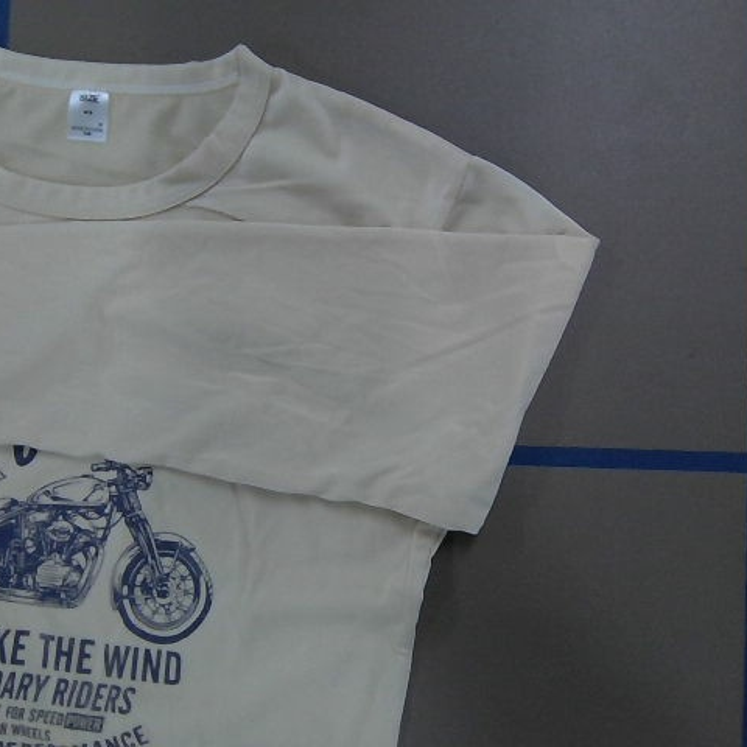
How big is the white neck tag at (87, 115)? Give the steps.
True size ≈ 2.6 cm
Edges: (87, 140), (89, 90)
Apparent size = √((89 − 87)² + (140 − 90)²) = 50 px
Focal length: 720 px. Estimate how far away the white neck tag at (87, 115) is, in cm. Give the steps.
Depth = focal length × true size ÷ apparent size = 720 × 2.6 ÷ 50 = 37.4 cm
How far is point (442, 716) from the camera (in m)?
0.356
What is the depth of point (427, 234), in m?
0.358
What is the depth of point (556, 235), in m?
0.352
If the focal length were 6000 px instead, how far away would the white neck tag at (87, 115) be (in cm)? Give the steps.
Depth = focal length × true size ÷ apparent size = 6000 × 2.6 ÷ 50 = 312.0 cm
